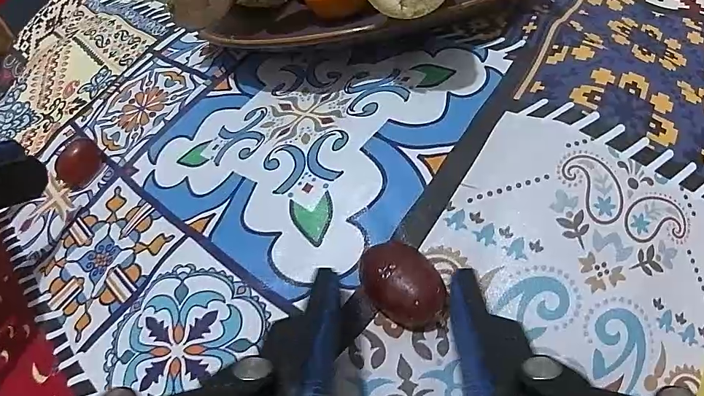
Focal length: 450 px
measured depth of the dark red date-like fruit at column 401, row 282: 0.12 meters
the dark red date-like fruit at column 401, row 282 physical width: 0.02 meters
